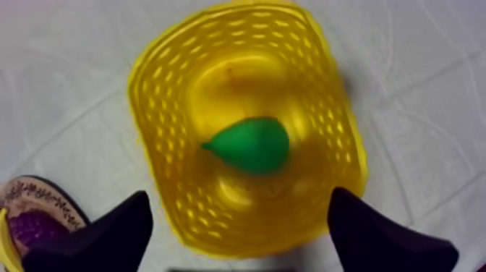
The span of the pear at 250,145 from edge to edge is 5.4 centimetres.
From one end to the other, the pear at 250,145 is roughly 9.1 centimetres.
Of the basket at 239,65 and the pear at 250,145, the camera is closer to the pear.
